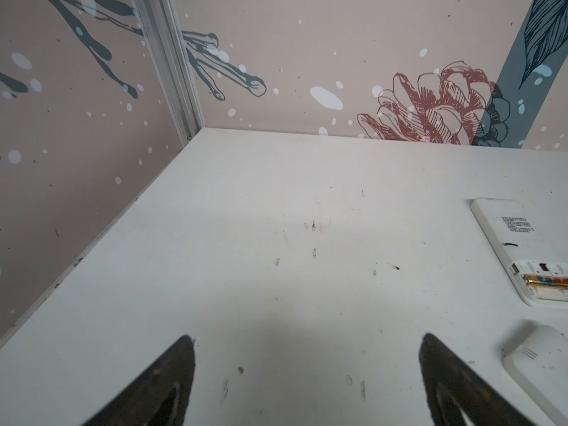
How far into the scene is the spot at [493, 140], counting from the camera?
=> Approximately 41 centimetres.
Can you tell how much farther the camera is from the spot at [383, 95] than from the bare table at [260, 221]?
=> Approximately 12 centimetres.
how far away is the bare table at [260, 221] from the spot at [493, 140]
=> Approximately 45 centimetres.
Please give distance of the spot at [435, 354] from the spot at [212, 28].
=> Approximately 49 centimetres.
